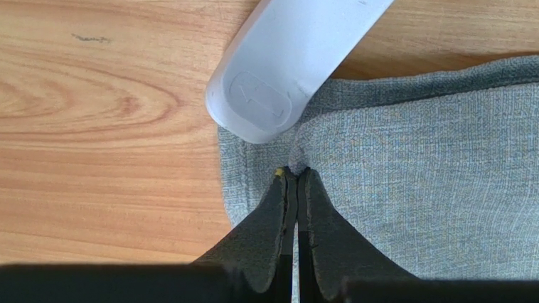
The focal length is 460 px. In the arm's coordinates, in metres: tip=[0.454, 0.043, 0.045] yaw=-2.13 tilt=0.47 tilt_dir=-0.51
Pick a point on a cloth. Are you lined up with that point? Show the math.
Cloth: at (538, 166)
Where the gripper would land: (299, 148)
Gap right in the picture ≈ 0.092 m
Gap up in the picture ≈ -0.008 m
Picture right, in the arm's axes = (cos(yaw), sin(yaw)) = (cos(-2.13), sin(-2.13)) = (-0.531, -0.848)
Picture up, in the arm's axes = (-sin(yaw), cos(yaw)) = (0.848, -0.531)
Move = gap right × picture right + gap up × picture up = 0.092 × (-0.531, -0.848) + (-0.008) × (0.848, -0.531) = (-0.056, -0.074) m
Goal = tip + move = (0.454, 0.043) + (-0.056, -0.074) = (0.398, -0.031) m
Distance to move = √((-0.056)² + (-0.074)²) = 0.093 m
Lined up (within 0.02 m)? 0.093 ≥ 0.02, so no
